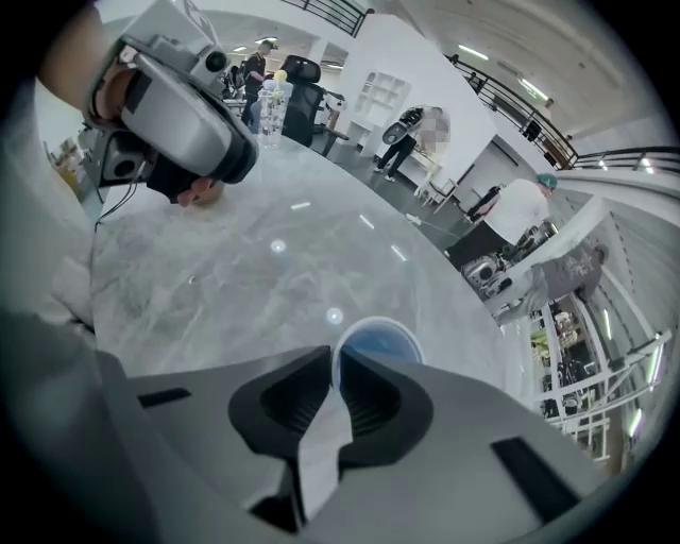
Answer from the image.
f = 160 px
greater camera distance (the spot at pixel (x=432, y=239), the spot at pixel (x=316, y=240)): the spot at pixel (x=432, y=239)
nearest pick (the spot at pixel (x=316, y=322), the spot at pixel (x=378, y=292)): the spot at pixel (x=316, y=322)
the spot at pixel (x=378, y=292) / the spot at pixel (x=309, y=163) distance: 45.0 centimeters
the spot at pixel (x=309, y=163) range from camera: 45.4 centimeters
viewer distance to the spot at pixel (x=241, y=268): 20.5 centimeters
spatial distance the spot at pixel (x=316, y=322) to the spot at pixel (x=241, y=268): 12.8 centimeters
camera-to-spot at pixel (x=259, y=130) distance: 38.7 centimeters
